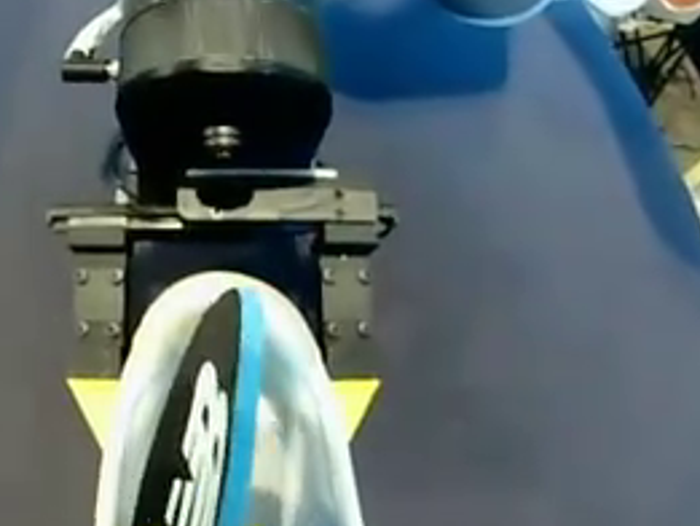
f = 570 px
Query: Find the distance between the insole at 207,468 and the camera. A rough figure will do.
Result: About 4 inches
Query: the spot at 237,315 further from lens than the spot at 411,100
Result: No
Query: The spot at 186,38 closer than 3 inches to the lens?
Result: No
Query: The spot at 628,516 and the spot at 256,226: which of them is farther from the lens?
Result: The spot at 628,516
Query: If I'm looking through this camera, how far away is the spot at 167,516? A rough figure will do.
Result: About 4 inches
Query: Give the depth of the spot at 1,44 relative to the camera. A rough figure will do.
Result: About 13 inches
